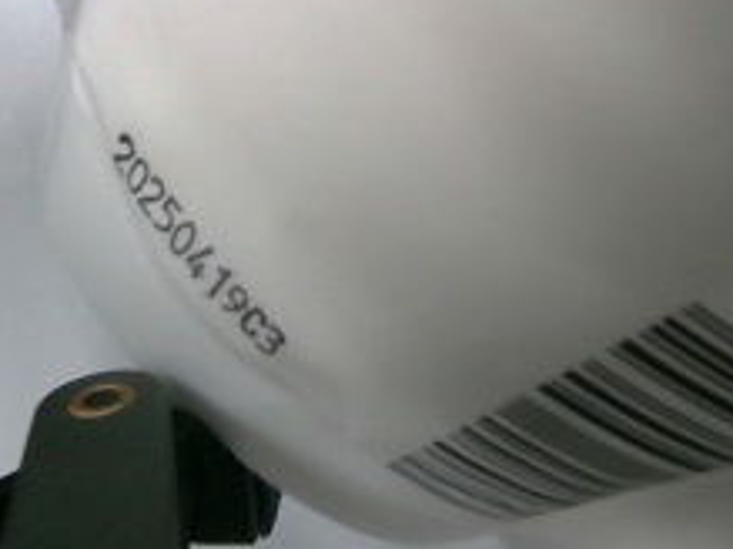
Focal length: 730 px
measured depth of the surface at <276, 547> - 12.8 cm
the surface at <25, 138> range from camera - 21.4 cm
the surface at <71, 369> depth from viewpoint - 16.1 cm
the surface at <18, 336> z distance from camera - 16.9 cm
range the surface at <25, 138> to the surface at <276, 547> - 14.6 cm
